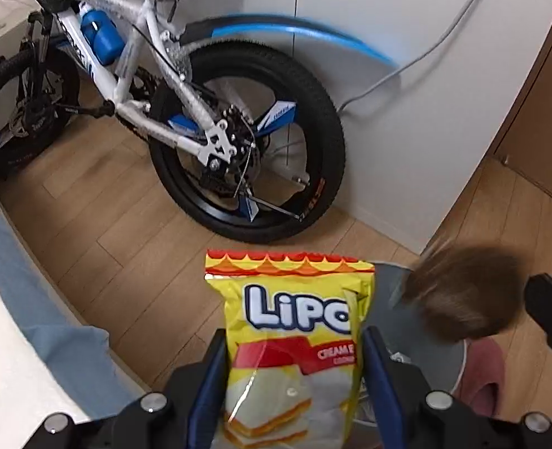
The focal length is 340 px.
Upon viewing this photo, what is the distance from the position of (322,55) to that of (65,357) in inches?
22.96

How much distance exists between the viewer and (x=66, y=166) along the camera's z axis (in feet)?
3.124

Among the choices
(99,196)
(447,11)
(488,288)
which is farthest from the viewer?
(99,196)

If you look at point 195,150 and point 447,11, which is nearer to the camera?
point 447,11

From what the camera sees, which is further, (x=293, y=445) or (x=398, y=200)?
(x=398, y=200)

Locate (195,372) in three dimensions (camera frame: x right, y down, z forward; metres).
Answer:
(-0.023, 0.041, 0.088)

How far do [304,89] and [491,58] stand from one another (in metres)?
0.305

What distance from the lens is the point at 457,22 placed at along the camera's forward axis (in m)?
0.367

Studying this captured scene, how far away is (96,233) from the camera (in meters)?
0.803

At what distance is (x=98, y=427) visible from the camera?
0.069 m

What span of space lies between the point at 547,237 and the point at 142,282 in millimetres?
1136

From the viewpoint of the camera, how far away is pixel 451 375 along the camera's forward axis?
0.352 m

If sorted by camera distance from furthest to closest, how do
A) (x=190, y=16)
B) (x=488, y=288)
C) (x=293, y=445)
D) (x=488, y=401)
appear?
1. (x=190, y=16)
2. (x=488, y=401)
3. (x=488, y=288)
4. (x=293, y=445)

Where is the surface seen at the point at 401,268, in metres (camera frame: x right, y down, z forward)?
(0.168, 0.057, 0.434)

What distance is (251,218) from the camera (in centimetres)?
74.4

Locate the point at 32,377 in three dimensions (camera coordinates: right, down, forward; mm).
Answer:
(-129, 75, 131)

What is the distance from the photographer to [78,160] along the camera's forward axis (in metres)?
0.963

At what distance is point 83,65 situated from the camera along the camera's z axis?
0.664 meters

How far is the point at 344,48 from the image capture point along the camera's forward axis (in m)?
0.518

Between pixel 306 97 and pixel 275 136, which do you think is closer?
pixel 306 97

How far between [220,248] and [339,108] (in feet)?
1.324

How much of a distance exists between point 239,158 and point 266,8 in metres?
0.294

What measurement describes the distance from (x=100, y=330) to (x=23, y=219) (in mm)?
810
